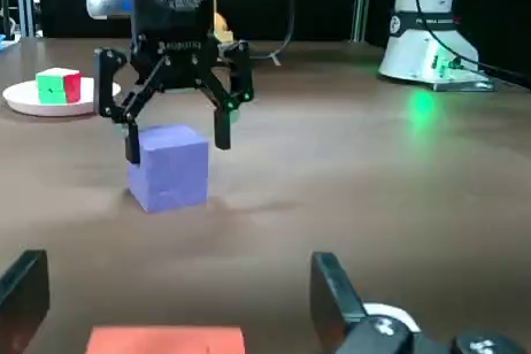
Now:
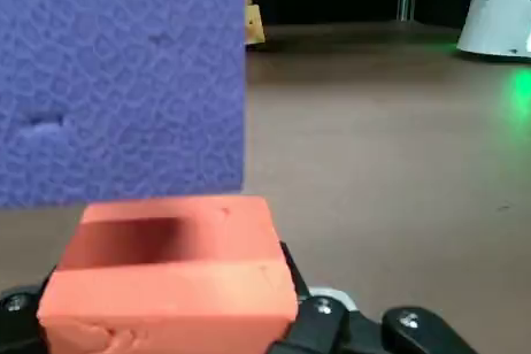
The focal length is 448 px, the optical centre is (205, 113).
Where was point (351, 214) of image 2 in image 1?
[266, 169]
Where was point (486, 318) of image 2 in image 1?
[310, 206]
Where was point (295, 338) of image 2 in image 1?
on the gripper
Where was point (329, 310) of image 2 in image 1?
on the gripper
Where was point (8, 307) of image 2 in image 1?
on the gripper
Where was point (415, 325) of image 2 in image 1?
on the gripper
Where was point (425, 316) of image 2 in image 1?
on the gripper
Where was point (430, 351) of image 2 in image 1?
on the gripper
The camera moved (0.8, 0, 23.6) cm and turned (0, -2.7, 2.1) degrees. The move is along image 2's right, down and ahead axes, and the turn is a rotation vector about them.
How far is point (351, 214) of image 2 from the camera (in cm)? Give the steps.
Match in image 1: (266, 169)
Lens distortion: small
Corrected for the turn = (266, 169) rotated by (0, 2.7, -2.1) degrees = (290, 167)
Shift in x = 290 - 351 = -61 px
Pixels from centre = 290 - 205 = 85 px
Depth = (focal length * move right - pixels from centre * move ahead) / shift = (448 * 0.8 - 85 * 23.6) / (-61) = (358.4 - 2006) / (-61) = -1647.6 / (-61) = 27.0 cm
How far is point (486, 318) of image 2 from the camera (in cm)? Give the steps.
Match in image 1: (310, 206)
Lens distortion: small
Corrected for the turn = (310, 206) rotated by (0, 2.7, -2.1) degrees = (336, 203)
Shift in x = 336 - 486 = -150 px
Pixels from centre = 336 - 205 = 131 px
Depth = (focal length * move right - pixels from centre * move ahead) / shift = (448 * 0.8 - 131 * 23.6) / (-150) = (358.4 - 3091.6) / (-150) = -2733.2 / (-150) = 18.2 cm
